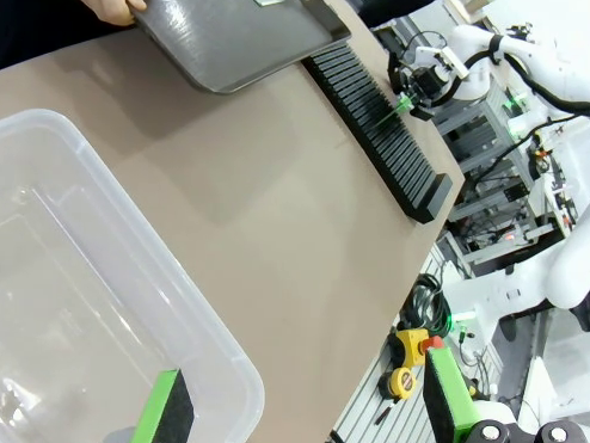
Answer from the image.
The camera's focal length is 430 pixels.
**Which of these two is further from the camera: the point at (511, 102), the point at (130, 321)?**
The point at (511, 102) is the more distant one.

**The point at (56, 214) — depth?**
It's 0.385 m away.

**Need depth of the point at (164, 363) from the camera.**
It's about 0.409 m away.

